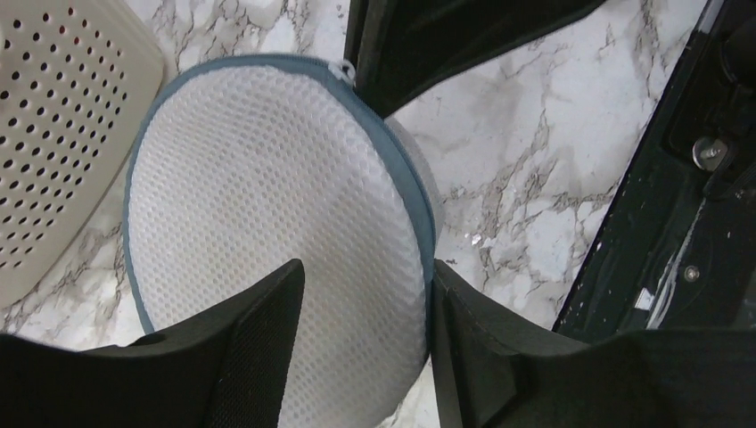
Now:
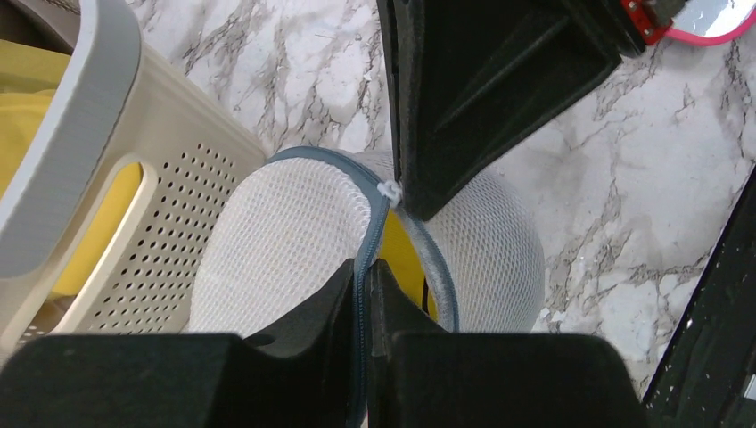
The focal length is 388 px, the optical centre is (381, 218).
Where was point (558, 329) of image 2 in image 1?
[488, 255]
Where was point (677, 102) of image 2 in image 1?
[600, 40]
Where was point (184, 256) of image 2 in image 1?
[52, 166]
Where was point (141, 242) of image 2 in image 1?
out of view
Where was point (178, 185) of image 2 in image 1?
[39, 60]
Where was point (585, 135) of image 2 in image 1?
[520, 65]
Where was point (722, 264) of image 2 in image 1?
[627, 193]
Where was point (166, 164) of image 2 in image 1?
[17, 22]
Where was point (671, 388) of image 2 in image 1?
[581, 304]
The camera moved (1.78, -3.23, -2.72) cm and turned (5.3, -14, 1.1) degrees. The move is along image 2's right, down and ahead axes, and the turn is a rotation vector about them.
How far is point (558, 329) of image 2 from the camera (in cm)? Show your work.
Match in image 1: (488, 255)
Lens distortion: small
Without the rotation = (488, 255) rotated by (-5.3, 14, -1.1) degrees = (603, 295)
Shift in x = 603 - 558 = 45 px
Pixels from centre = 603 - 381 = 222 px
Depth = (focal length * move right - pixels from centre * move ahead) / shift = (388 * 1.78 - 222 * (-2.72)) / 45 = (690.64 - (-603.84)) / 45 = 1294.48 / 45 = 28.8 cm
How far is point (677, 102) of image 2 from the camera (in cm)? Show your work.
Match in image 1: (600, 40)
Lens distortion: small
Without the rotation = (600, 40) rotated by (-5.3, 14, -1.1) degrees = (730, 47)
Shift in y = 47 - 102 = -55 px
Pixels from centre = 47 - 218 = -171 px
Depth = (focal length * move down - pixels from centre * move ahead) / shift = (388 * (-3.23) - (-171) * (-2.72)) / (-55) = (-1253.24 - 465.12) / (-55) = -1718.36 / (-55) = 31.2 cm
